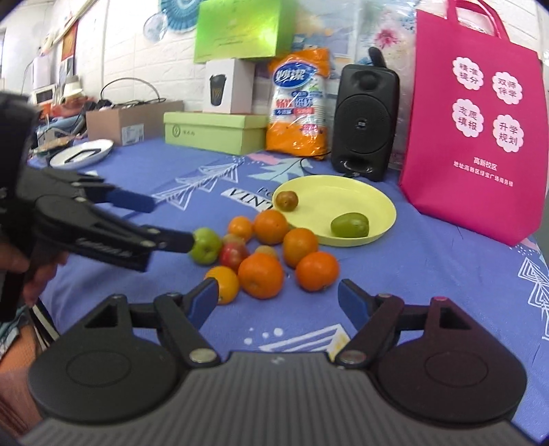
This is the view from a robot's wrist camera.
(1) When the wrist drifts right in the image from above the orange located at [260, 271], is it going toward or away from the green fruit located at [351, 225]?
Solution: Toward.
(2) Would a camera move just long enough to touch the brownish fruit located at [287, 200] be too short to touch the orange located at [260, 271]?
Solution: No.
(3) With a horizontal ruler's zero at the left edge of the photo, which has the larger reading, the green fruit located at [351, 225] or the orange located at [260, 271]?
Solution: The green fruit.
